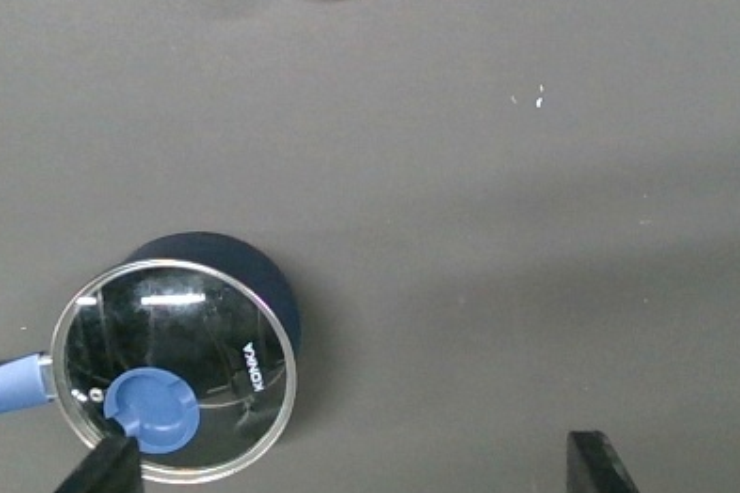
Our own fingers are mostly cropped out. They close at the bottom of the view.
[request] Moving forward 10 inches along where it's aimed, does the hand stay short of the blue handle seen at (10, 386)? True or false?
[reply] true
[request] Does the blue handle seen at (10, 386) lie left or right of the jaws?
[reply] left
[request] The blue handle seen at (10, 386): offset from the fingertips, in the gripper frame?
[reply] left 10.7 inches, down 3.9 inches, forward 13.6 inches
